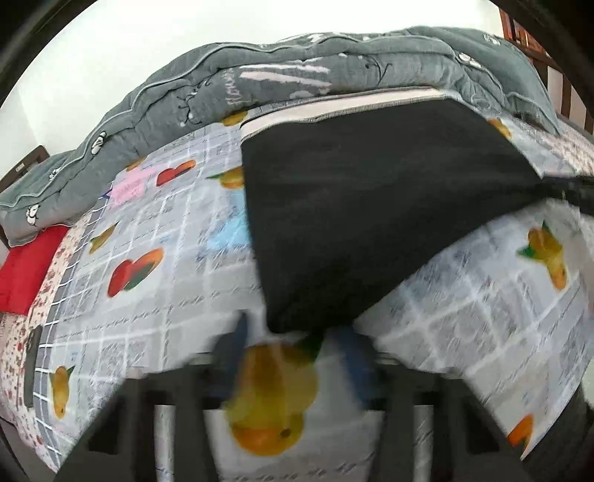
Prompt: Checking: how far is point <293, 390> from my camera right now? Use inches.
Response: 4.0 in

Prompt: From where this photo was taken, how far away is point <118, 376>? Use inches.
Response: 4.6 in

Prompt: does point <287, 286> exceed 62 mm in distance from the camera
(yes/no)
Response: Yes

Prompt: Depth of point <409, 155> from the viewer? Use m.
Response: 0.161 m

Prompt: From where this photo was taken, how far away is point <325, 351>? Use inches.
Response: 4.5 in

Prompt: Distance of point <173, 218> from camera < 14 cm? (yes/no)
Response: No

